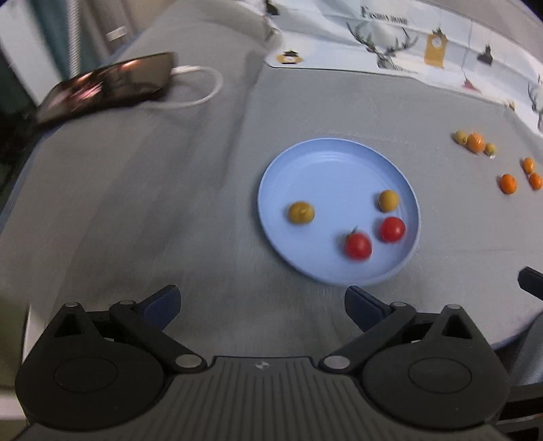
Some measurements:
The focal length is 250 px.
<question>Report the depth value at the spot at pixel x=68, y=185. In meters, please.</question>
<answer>0.143</answer>
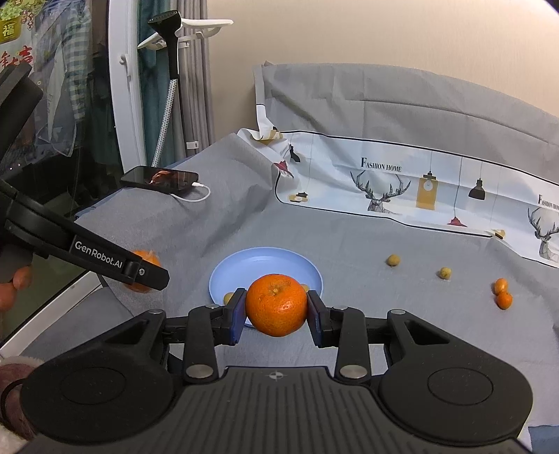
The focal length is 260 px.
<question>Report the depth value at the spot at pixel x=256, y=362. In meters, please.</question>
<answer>0.341</answer>
